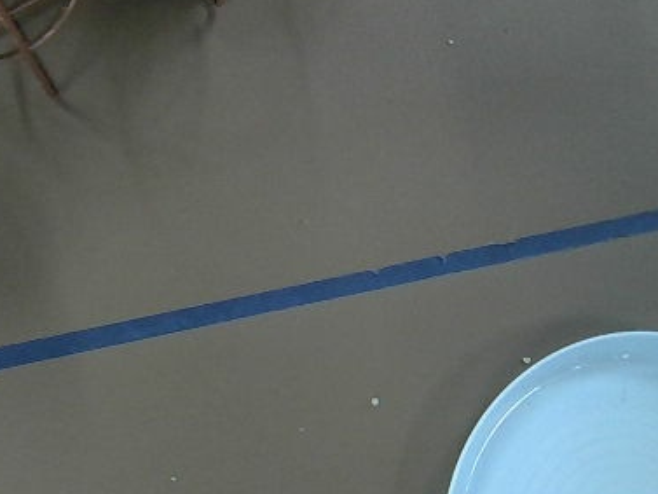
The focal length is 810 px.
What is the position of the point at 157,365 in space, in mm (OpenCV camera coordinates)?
(-76, 53, 356)

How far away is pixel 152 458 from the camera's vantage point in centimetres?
35.0

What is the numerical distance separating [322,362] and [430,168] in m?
0.104

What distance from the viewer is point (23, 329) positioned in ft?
1.146

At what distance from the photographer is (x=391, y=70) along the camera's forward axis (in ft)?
1.288

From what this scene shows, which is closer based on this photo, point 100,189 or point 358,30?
point 100,189

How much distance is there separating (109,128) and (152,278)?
7.1cm

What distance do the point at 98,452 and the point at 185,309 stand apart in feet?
0.243

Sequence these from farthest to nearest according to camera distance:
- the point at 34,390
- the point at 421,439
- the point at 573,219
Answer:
the point at 573,219 → the point at 421,439 → the point at 34,390

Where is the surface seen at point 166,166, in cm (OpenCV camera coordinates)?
(-7.4, -3.6, 36.9)

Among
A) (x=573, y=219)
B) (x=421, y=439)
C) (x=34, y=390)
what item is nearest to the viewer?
(x=34, y=390)

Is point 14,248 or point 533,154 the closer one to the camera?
point 14,248

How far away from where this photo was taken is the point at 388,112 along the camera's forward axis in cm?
38.9

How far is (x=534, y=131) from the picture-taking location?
39.9 centimetres

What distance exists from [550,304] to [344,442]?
4.62 inches

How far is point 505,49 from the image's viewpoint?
40.3cm

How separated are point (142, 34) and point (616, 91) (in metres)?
0.227

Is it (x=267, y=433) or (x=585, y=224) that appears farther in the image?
(x=585, y=224)

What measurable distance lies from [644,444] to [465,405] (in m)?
0.087

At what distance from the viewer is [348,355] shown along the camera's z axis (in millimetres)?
370

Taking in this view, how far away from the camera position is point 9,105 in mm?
362

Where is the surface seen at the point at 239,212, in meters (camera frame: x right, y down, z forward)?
(-0.041, -0.016, 0.372)

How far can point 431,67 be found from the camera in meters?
0.396
